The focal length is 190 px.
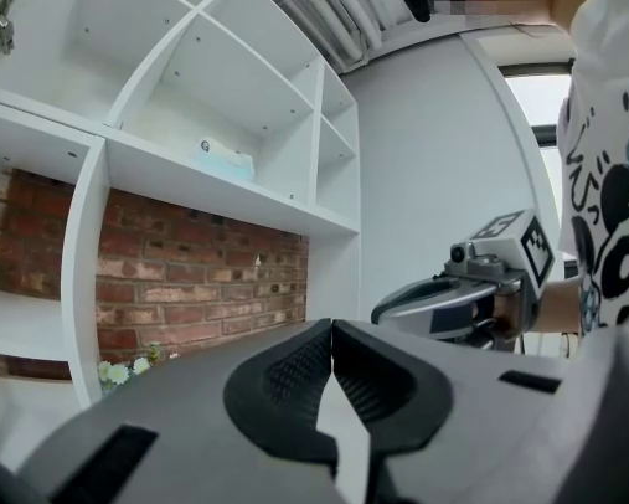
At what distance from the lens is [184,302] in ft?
1.590

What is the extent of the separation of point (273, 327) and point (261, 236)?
0.367 metres

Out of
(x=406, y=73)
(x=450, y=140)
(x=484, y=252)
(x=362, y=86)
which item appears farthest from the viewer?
(x=362, y=86)

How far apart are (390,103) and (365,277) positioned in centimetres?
111.5

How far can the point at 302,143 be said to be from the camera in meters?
0.475

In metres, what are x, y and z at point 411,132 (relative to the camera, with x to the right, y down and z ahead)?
(0.546, -0.674, 0.847)

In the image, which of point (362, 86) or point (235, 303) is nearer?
point (235, 303)

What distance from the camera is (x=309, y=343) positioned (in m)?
0.096

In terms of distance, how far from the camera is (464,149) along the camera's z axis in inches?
26.62

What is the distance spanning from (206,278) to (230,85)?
55.5 cm

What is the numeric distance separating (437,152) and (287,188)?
0.828m

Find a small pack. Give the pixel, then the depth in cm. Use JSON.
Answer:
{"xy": [225, 163], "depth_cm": 32.1}

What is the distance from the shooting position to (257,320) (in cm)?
68.7

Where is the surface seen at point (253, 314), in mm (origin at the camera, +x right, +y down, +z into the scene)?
(-224, 233, 674)

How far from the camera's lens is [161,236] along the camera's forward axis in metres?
0.432

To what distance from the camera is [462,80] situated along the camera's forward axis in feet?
2.087

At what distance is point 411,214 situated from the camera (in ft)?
2.771

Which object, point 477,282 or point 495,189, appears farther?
point 495,189
